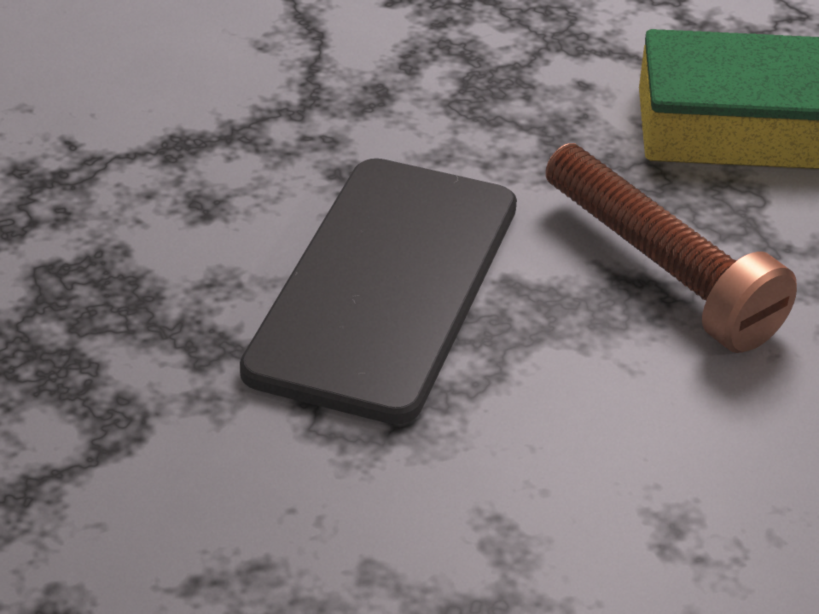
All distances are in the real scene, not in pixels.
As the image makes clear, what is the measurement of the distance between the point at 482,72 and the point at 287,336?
0.685 ft

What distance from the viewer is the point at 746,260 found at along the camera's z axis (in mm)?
739

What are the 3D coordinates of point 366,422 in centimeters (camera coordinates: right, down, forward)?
(-1.6, 4.2, 72.1)

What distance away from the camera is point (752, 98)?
831mm

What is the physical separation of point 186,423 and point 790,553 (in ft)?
0.72

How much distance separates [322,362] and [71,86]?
0.22 meters

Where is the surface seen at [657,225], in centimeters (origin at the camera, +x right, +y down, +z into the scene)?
(9.7, -3.2, 77.2)

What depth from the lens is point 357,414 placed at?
72.1 cm

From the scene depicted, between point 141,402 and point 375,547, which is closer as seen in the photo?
point 375,547

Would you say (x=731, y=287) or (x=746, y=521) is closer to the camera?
(x=746, y=521)

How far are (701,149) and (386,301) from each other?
16.9 centimetres

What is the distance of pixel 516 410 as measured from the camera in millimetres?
728

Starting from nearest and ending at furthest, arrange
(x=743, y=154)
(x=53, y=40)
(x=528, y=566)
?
(x=528, y=566) → (x=743, y=154) → (x=53, y=40)

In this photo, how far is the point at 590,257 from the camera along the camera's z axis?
0.80 m

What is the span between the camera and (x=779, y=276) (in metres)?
0.74

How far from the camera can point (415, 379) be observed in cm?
72.7

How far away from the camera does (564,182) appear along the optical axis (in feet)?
2.63
